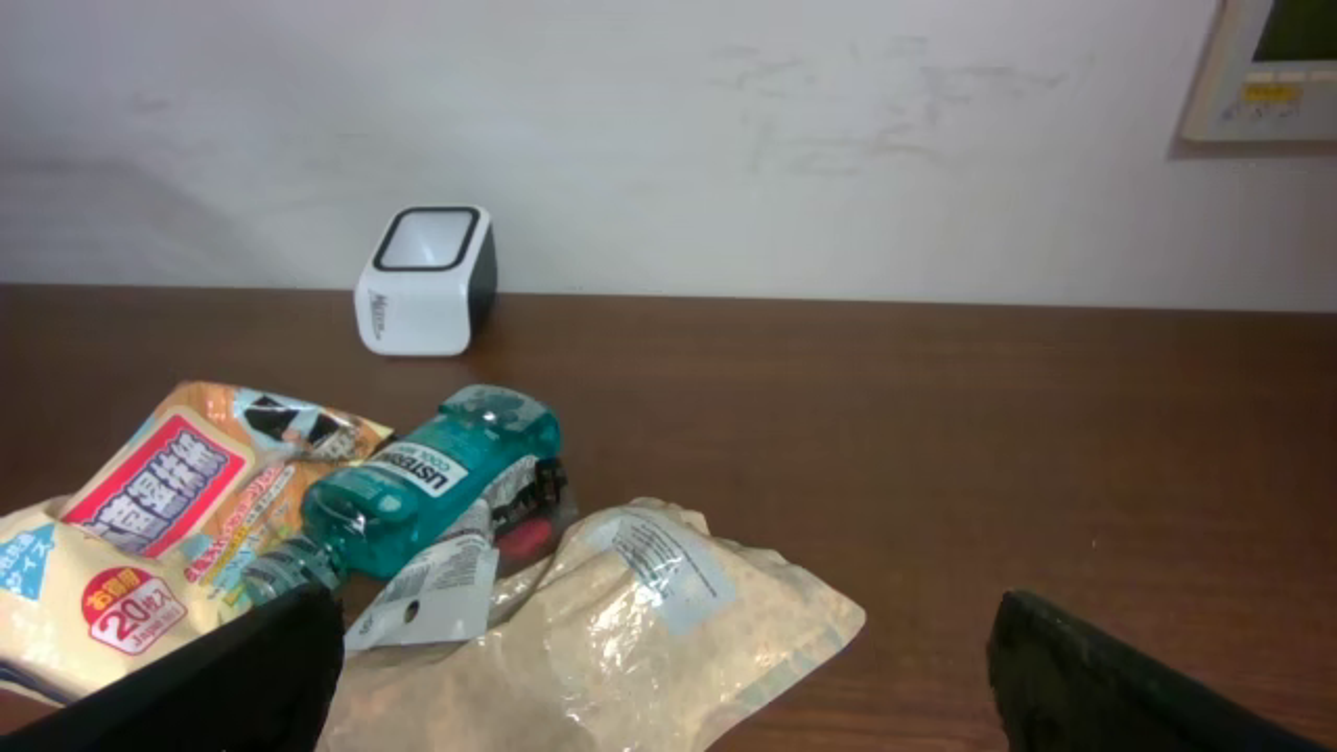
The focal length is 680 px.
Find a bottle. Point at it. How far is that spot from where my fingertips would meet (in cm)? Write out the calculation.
Where the fingertips would meet: at (661, 622), depth ≈ 9.5 cm
Bottle: at (383, 504), depth ≈ 32.4 cm
Ahead = object depth - fingertip depth = 32.4 - 9.5 = 22.9 cm
Right of the fingertips ≈ -13.3 cm
Down from the fingertips ≈ 2.8 cm
Straight-line distance = sqrt(ahead^2 + right^2 + down^2) = sqrt(22.9^2 + (-13.3)^2 + 2.8^2) = 26.6 cm
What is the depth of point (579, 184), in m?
0.591
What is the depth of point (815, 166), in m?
0.558
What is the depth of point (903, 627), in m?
0.301
